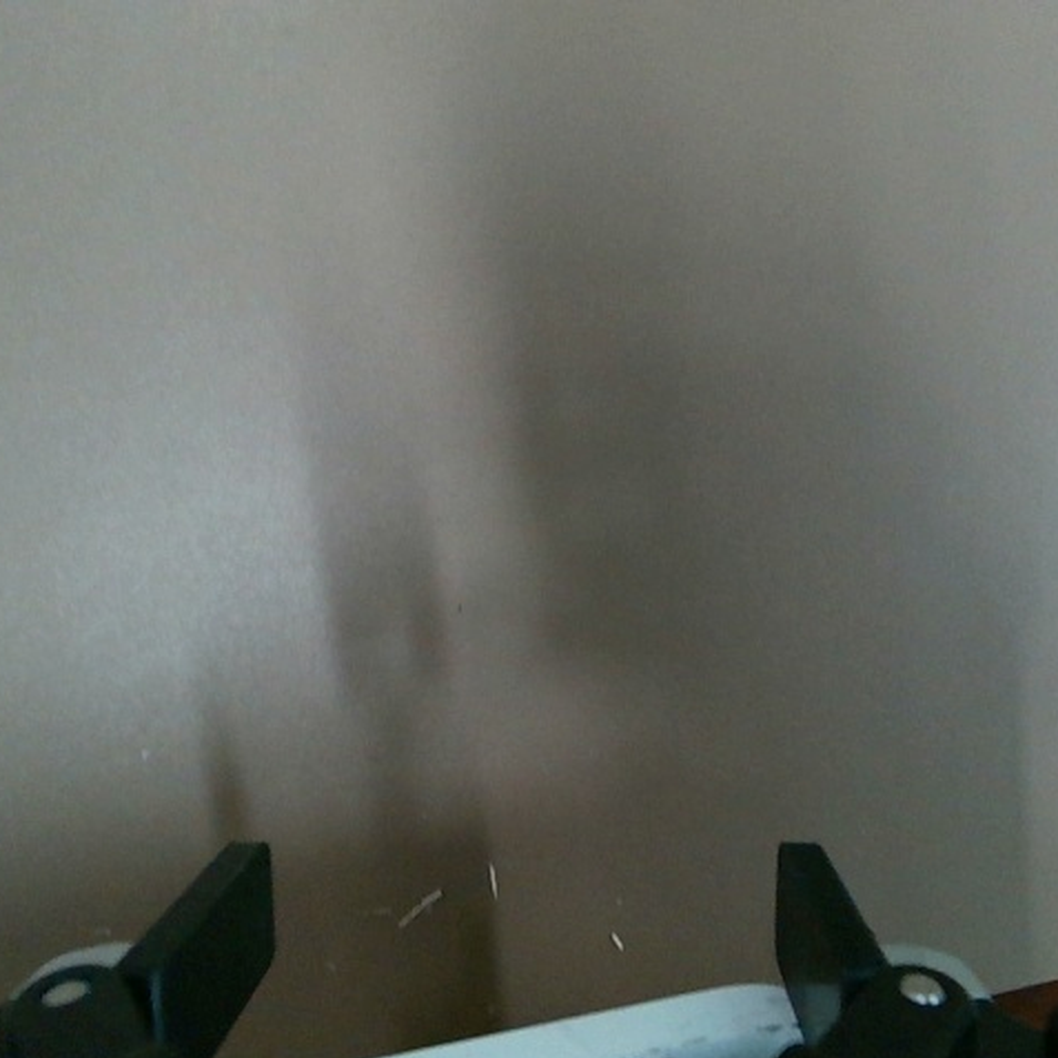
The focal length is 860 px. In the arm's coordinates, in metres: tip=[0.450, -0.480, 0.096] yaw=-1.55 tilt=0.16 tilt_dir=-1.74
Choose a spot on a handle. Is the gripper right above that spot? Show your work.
Handle: pixel (617, 1032)
Spot straight below the gripper: (494, 704)
Gap right in the image ≈ 0.011 m
Gap up in the image ≈ -0.011 m
Image right, in the arm's axes = (cos(yaw), sin(yaw)) = (cos(-1.55), sin(-1.55)) = (0.021, -1.000)
Image up, in the arm's axes = (-sin(yaw), cos(yaw)) = (1.000, 0.021)
Move = gap right · image right + gap up · image up = 0.011 · (0.021, -1.000) + (-0.011) · (1.000, 0.021) = (-0.011, -0.011) m
Goal = tip + move = (0.450, -0.480) + (-0.011, -0.011) = (0.439, -0.491) m
Distance to move = √((-0.011)² + (-0.011)²) = 0.016 m
Lined up (within 0.02 m)? 0.016 < 0.02, so yes
